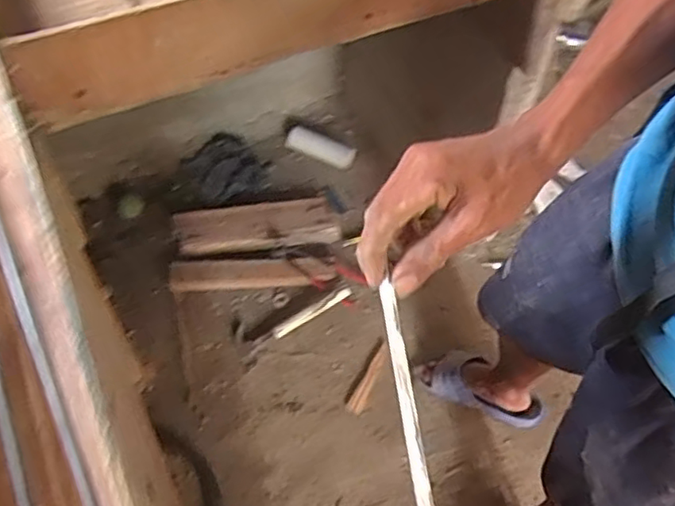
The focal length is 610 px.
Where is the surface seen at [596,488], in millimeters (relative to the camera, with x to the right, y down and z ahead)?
(267, 243, 631)

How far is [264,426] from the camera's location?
4.237ft

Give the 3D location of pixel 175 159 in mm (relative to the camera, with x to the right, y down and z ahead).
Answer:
(-458, -264, 1736)

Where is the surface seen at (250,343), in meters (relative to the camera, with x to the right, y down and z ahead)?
(-0.197, 0.205, 1.391)

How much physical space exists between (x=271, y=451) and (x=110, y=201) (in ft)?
2.68

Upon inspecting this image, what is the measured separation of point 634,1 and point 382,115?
4.335ft

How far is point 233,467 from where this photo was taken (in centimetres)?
124.1

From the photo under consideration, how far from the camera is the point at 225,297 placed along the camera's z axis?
1.47 meters

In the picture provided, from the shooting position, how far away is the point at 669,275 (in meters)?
0.42

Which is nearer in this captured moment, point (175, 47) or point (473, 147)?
point (473, 147)

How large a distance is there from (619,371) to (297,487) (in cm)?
83.3

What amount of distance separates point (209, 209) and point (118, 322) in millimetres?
351

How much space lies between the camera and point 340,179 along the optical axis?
167.8 cm

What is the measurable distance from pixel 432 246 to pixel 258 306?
110.4 centimetres

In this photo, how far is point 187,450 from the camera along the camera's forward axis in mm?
1250

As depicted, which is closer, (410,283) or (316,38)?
(410,283)

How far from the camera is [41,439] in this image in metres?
0.36

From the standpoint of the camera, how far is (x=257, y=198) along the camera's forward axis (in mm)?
1606

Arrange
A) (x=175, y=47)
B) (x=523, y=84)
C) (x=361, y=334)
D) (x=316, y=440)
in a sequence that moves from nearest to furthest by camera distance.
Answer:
(x=175, y=47) → (x=523, y=84) → (x=316, y=440) → (x=361, y=334)

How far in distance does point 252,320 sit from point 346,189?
17.87 inches

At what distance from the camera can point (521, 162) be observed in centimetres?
39.3

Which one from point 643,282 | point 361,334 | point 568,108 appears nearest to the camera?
point 568,108

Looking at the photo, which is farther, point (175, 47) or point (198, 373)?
point (198, 373)
